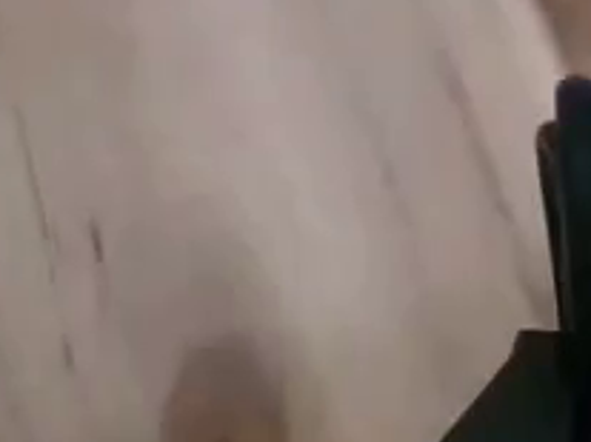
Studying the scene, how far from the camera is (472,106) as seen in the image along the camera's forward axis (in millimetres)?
132

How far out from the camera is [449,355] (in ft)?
0.42

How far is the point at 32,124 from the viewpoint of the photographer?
140mm

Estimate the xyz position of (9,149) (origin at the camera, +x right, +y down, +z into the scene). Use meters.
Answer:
(-0.038, -0.010, 0.140)

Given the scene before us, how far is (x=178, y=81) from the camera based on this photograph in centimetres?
13.8

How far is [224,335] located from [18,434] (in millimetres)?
29

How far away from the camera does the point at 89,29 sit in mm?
141

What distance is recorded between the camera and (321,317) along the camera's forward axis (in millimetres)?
131

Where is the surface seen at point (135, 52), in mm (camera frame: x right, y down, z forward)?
(-21, -24, 140)

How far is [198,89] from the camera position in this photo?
138 mm

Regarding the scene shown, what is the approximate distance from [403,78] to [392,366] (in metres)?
0.04

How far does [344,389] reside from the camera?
12.9cm

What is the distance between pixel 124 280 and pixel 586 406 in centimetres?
7.0

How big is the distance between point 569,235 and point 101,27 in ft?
0.26

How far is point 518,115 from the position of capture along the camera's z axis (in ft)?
0.43

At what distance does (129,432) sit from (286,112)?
0.158ft

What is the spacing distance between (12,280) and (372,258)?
0.05 metres

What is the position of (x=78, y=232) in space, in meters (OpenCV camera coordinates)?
(-0.028, 0.002, 0.137)
